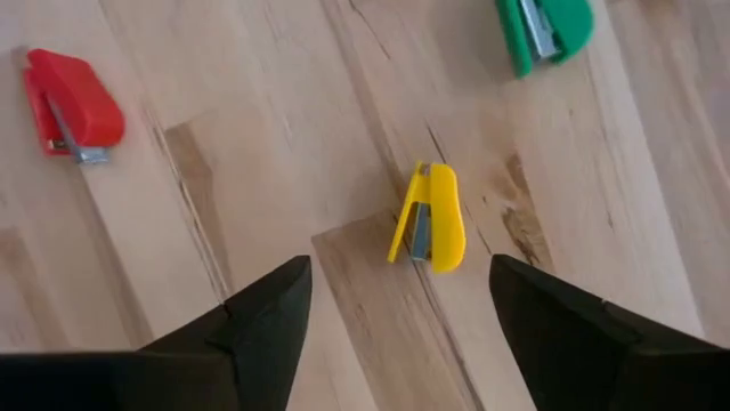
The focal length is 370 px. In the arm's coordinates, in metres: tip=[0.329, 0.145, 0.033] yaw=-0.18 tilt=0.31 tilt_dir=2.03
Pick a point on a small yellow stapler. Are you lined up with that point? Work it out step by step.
Small yellow stapler: pixel (439, 239)
Where the gripper would land: (414, 249)
Error right in the picture: about 0.009 m
Error up in the picture: about 0.005 m
Picture right, in the arm's axes = (cos(yaw), sin(yaw)) = (cos(-0.18), sin(-0.18)) = (0.984, -0.179)
Picture up, in the arm's axes = (-sin(yaw), cos(yaw)) = (0.179, 0.984)
Move = error right * picture right + error up * picture up = 0.009 * (0.984, -0.179) + 0.005 * (0.179, 0.984) = (0.010, 0.003) m
Goal = tip + move = (0.329, 0.145) + (0.010, 0.003) = (0.339, 0.148) m
Distance to move = sqrt(0.010^2 + 0.003^2) = 0.010 m
Lined up (within 0.02 m)? 0.010 < 0.02, so yes
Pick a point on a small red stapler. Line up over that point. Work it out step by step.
Small red stapler: pixel (76, 113)
Where the gripper would land: (414, 249)
Error right in the picture: about -0.134 m
Error up in the picture: about 0.051 m
Picture right, in the arm's axes = (cos(yaw), sin(yaw)) = (cos(-0.18), sin(-0.18)) = (0.984, -0.179)
Picture up, in the arm's axes = (-sin(yaw), cos(yaw)) = (0.179, 0.984)
Move = error right * picture right + error up * picture up = -0.134 * (0.984, -0.179) + 0.051 * (0.179, 0.984) = (-0.123, 0.074) m
Goal = tip + move = (0.329, 0.145) + (-0.123, 0.074) = (0.206, 0.219) m
Distance to move = sqrt((-0.123)^2 + 0.074^2) = 0.144 m
Lined up before moving (within 0.02 m)? 0.144 >= 0.02, so no
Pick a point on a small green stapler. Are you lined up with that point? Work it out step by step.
Small green stapler: pixel (545, 24)
Where the gripper would land: (414, 249)
Error right in the picture: about 0.042 m
Error up in the picture: about 0.077 m
Picture right, in the arm's axes = (cos(yaw), sin(yaw)) = (cos(-0.18), sin(-0.18)) = (0.984, -0.179)
Picture up, in the arm's axes = (-sin(yaw), cos(yaw)) = (0.179, 0.984)
Move = error right * picture right + error up * picture up = 0.042 * (0.984, -0.179) + 0.077 * (0.179, 0.984) = (0.055, 0.068) m
Goal = tip + move = (0.329, 0.145) + (0.055, 0.068) = (0.384, 0.213) m
Distance to move = sqrt(0.055^2 + 0.068^2) = 0.087 m
Lined up (within 0.02 m)? 0.087 >= 0.02, so no
